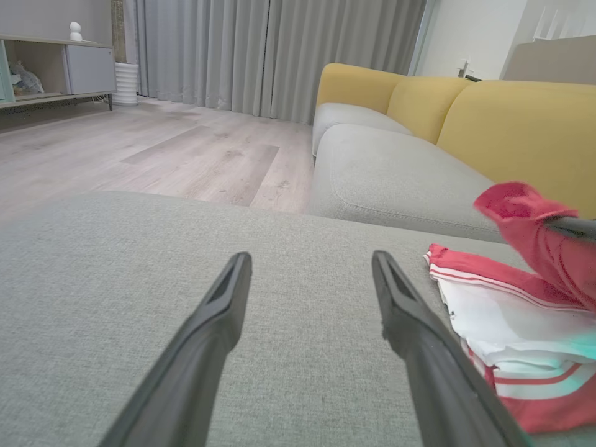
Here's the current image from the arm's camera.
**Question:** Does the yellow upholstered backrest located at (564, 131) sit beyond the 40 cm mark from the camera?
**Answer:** yes

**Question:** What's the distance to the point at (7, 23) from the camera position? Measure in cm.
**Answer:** roughly 188.9 cm

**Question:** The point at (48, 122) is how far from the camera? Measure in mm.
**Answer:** roughly 2033 mm

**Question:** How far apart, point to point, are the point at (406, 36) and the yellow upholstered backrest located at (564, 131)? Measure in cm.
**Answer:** roughly 297.3 cm

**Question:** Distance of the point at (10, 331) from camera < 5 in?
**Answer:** no

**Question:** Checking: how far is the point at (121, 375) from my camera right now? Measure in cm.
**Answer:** roughly 17.7 cm

